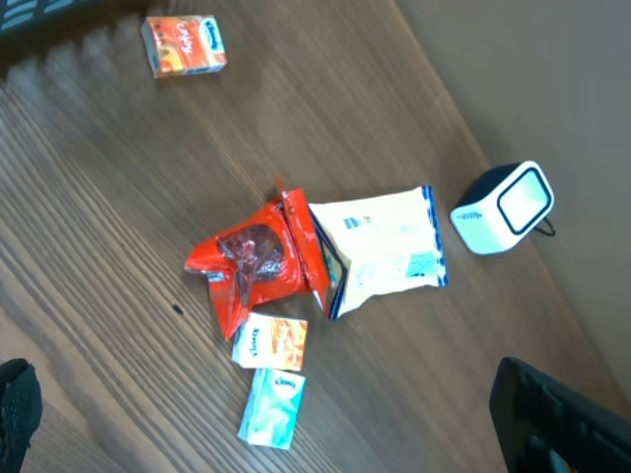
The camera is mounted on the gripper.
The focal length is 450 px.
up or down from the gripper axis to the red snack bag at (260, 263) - Down
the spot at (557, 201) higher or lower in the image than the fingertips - Higher
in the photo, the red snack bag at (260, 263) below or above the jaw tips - Above
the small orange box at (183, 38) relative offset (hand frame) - Left 80 millimetres / up 40 millimetres / forward 400 millimetres
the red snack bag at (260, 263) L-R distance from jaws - Left 5 millimetres
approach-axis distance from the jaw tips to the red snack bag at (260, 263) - 303 millimetres
